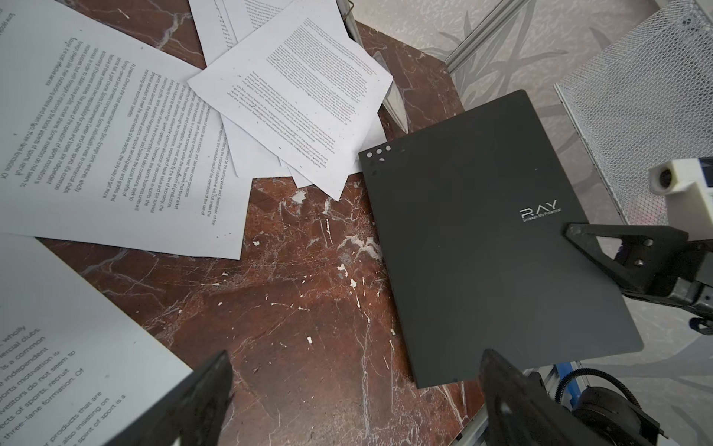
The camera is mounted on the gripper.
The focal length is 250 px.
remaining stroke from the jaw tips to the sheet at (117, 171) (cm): 15.7
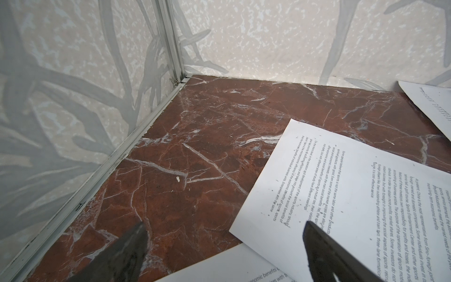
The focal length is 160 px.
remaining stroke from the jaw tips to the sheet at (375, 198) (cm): 7.4
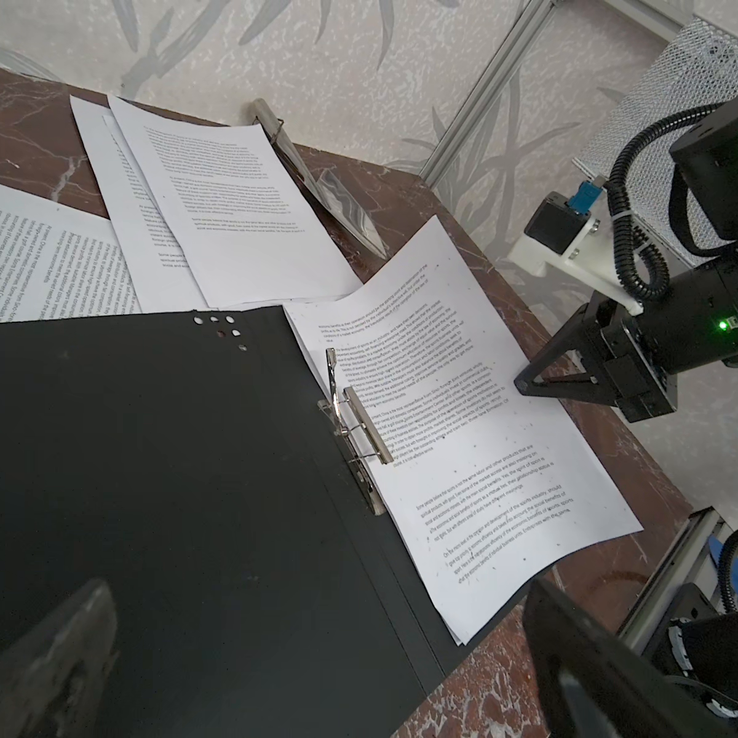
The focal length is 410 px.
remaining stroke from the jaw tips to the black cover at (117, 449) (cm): 15.1
